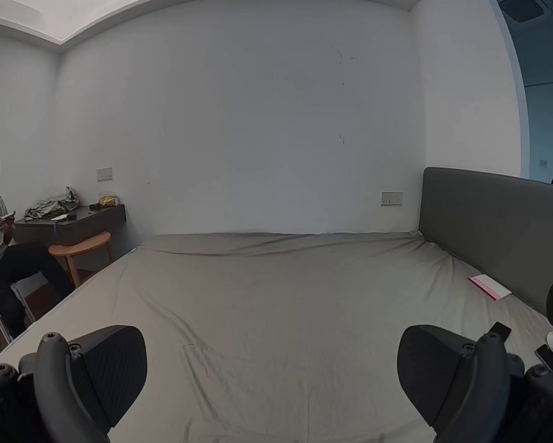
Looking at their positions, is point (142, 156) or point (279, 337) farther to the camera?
point (142, 156)

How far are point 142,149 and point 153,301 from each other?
3.788ft

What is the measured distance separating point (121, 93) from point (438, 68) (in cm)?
231.0

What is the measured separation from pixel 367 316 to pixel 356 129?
1164mm

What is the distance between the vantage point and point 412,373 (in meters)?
0.063

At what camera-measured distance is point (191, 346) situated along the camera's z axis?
55.3cm

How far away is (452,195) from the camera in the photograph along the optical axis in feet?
3.535

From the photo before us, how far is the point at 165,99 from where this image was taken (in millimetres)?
1286

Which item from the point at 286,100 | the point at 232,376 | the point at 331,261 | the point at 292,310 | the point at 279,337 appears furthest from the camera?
the point at 286,100

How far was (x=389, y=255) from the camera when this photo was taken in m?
1.143

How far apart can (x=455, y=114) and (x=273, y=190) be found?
1.302 metres

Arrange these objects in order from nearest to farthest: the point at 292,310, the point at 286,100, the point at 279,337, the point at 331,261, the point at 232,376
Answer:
1. the point at 232,376
2. the point at 279,337
3. the point at 292,310
4. the point at 331,261
5. the point at 286,100

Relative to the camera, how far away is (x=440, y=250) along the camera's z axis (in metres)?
1.145

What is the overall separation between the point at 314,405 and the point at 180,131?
1.587 metres

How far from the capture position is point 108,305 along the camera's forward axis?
0.676 m

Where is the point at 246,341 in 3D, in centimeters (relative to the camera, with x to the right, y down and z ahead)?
(-8.6, 35.2, 59.1)

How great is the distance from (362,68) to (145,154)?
5.400 feet

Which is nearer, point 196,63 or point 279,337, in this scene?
point 279,337

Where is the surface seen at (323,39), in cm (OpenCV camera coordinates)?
(33.0, -124.6, 117.7)

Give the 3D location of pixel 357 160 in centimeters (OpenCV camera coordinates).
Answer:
(54.6, -40.3, 139.6)

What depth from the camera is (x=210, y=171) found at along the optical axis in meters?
1.417

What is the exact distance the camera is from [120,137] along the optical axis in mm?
1345
